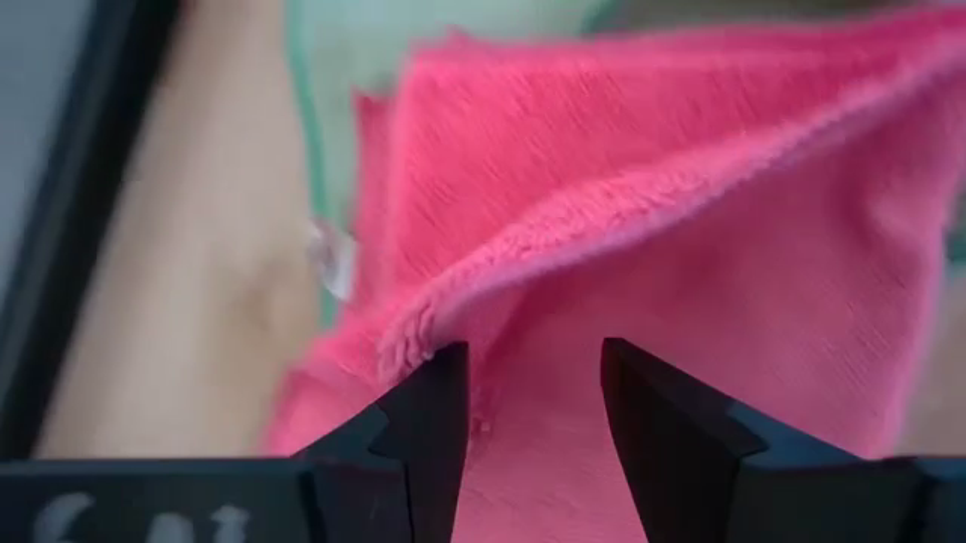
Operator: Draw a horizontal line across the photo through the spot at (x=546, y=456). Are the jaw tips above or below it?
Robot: above
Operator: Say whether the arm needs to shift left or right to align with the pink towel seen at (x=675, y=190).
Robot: right
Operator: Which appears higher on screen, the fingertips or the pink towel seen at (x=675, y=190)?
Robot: the pink towel seen at (x=675, y=190)
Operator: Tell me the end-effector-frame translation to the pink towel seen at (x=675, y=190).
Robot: right: 0.033 m, up: 0.036 m, forward: 0.015 m
